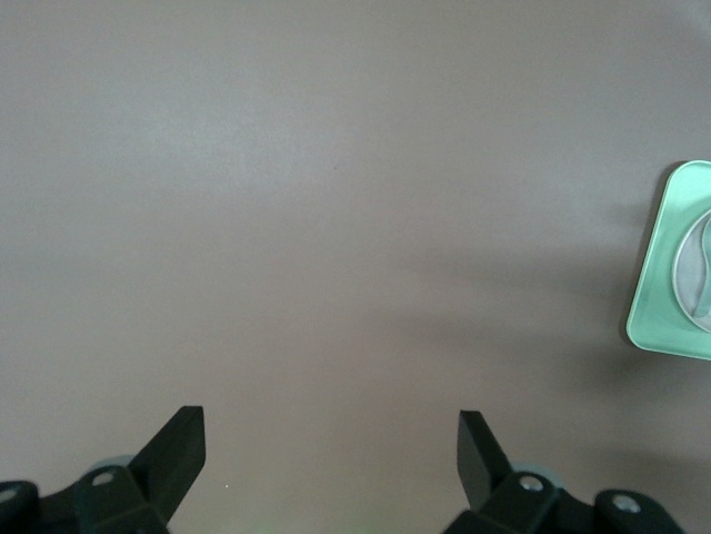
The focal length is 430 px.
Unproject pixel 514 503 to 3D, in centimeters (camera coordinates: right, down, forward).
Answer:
(3.6, 5.4, 9.9)

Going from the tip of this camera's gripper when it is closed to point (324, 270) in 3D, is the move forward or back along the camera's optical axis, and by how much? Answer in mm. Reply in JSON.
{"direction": "forward", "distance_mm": 443}

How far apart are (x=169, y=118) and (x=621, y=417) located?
77.6 cm

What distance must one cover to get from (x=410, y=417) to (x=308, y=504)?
0.703 ft

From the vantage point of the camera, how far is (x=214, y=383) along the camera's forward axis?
0.637 metres

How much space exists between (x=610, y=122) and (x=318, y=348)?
505 millimetres

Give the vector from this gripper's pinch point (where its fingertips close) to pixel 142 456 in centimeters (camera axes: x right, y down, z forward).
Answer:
(-4.9, -1.1, -4.6)

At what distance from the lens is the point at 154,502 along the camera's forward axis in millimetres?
117

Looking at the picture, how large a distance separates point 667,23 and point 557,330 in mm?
423

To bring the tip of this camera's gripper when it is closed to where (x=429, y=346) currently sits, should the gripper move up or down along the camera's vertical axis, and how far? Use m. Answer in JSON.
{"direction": "down", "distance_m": 0.046}

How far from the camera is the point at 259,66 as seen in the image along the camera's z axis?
56.5 centimetres

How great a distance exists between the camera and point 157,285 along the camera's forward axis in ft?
2.015

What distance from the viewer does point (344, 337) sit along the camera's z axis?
62.2 cm

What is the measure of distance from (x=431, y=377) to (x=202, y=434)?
0.516m

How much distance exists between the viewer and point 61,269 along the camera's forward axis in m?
0.613

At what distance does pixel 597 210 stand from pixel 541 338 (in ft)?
0.636

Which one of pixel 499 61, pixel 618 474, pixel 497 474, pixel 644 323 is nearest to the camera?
pixel 497 474

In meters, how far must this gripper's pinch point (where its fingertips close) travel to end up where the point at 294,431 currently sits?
0.522

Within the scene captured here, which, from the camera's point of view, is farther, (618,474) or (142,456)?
(618,474)

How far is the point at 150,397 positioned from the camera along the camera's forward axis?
2.107 feet

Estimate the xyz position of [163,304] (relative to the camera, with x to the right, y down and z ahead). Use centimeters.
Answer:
(-28.1, 4.7, 61.9)

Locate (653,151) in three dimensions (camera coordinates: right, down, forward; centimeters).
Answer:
(39.7, -16.1, 57.5)

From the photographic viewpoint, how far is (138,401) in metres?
0.643

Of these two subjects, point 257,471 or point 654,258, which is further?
point 257,471

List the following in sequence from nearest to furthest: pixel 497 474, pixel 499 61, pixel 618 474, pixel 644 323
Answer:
1. pixel 497 474
2. pixel 499 61
3. pixel 644 323
4. pixel 618 474

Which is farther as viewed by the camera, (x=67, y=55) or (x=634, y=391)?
(x=634, y=391)

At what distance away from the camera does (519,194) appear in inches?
23.08
